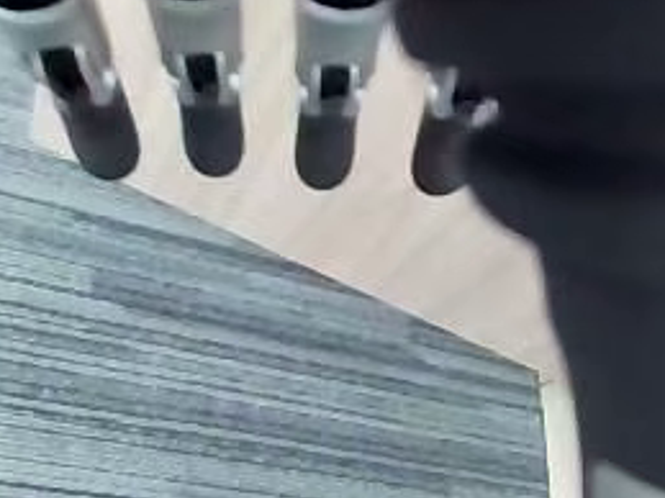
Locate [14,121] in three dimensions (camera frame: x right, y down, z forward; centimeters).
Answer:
(-21.7, -8.6, 52.9)

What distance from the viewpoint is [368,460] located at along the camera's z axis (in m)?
0.521

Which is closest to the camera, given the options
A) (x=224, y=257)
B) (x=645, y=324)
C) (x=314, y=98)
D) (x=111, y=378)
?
(x=645, y=324)

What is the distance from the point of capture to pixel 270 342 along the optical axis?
53.1 centimetres

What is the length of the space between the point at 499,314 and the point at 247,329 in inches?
6.61

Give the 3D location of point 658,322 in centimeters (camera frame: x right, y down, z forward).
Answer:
(2.0, 0.5, 4.9)

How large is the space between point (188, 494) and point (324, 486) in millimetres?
92

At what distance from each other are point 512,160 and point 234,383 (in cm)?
47.0

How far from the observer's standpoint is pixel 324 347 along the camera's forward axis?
546mm

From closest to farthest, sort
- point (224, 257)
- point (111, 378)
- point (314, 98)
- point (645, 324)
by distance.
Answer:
point (645, 324), point (314, 98), point (111, 378), point (224, 257)

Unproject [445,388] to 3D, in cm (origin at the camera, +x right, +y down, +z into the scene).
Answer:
(8.3, 10.4, 57.2)

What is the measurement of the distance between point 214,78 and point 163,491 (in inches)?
14.37

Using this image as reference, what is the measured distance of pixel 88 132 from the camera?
0.167m

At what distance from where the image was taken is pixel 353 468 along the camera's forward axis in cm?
51.4

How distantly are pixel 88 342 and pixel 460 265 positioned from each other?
235mm

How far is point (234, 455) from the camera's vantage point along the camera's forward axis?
19.10 inches

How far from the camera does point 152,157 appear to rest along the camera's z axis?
44.4 cm

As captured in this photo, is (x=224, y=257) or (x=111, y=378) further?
(x=224, y=257)

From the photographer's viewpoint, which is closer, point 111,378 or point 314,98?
point 314,98

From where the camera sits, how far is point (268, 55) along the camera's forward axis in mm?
358

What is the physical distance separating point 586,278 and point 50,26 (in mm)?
101

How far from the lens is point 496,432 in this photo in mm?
573
